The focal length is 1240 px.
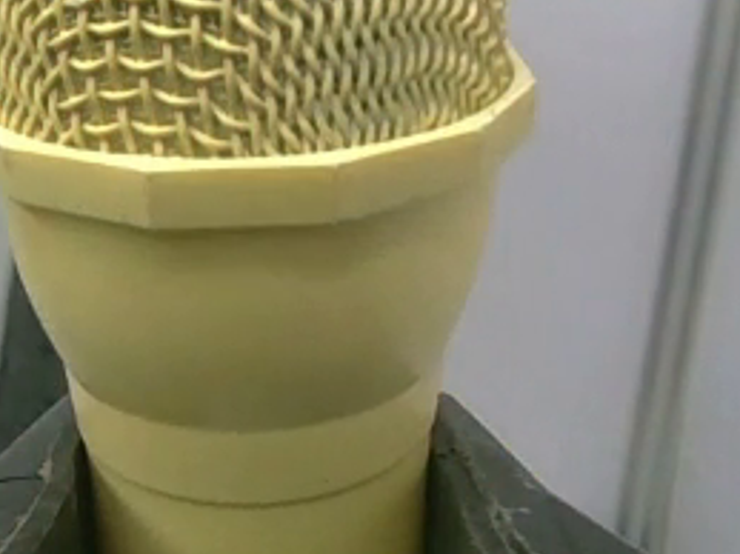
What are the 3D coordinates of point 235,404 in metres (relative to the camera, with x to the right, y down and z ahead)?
(-0.011, 0.010, 0.099)

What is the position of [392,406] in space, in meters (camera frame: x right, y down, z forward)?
(0.002, 0.011, 0.107)

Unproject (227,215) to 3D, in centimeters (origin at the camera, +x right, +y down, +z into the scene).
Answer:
(-1.0, -0.4, 8.7)

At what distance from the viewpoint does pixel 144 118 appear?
87 millimetres

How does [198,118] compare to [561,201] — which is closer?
[198,118]

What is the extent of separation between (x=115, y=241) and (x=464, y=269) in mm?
30

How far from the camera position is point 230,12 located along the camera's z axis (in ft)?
0.279

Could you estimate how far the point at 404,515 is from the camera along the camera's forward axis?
0.115 metres

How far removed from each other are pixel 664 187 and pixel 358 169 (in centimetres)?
94.2

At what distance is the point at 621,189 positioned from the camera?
38.67 inches

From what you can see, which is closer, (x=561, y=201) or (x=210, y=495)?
(x=210, y=495)

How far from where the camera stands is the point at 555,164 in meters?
0.949

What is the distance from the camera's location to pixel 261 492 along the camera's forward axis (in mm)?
105

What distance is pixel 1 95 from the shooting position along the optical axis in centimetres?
9.2

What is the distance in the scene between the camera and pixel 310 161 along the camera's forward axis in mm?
87

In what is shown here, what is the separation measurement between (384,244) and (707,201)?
93.7cm

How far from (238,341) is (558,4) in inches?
33.61

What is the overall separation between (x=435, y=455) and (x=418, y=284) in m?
0.028

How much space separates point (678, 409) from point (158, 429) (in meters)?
0.977

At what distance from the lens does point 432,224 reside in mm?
97
